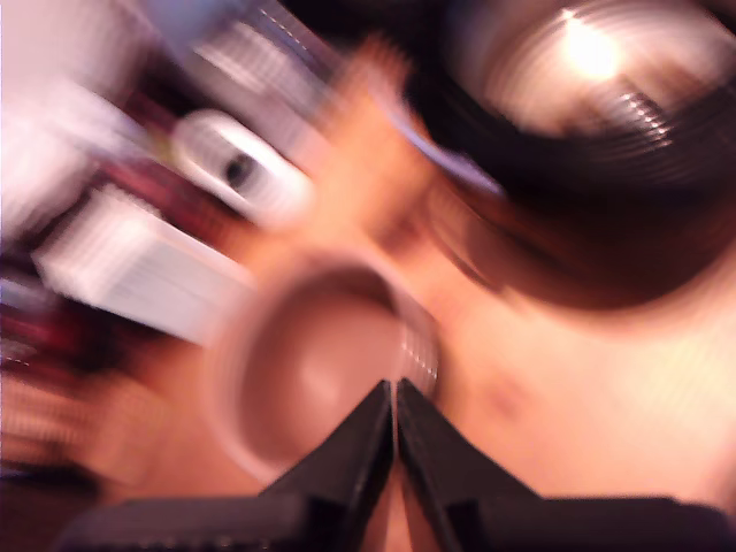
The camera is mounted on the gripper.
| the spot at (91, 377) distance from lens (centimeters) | 69.2 |
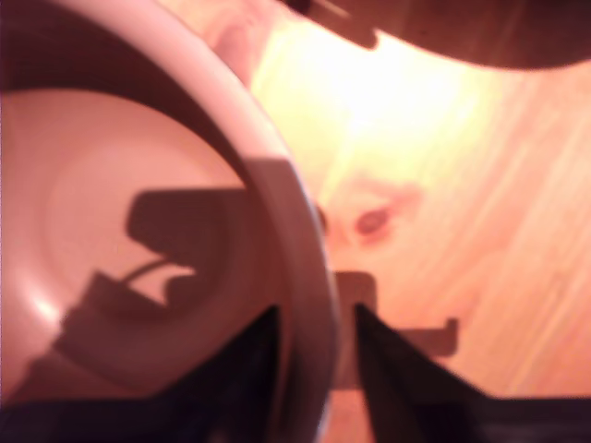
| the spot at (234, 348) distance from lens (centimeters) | 10.2 |
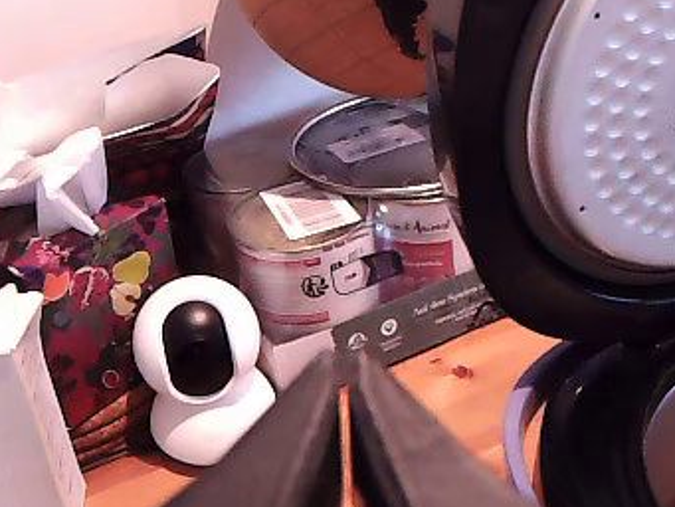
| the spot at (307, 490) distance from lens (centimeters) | 9.9 |
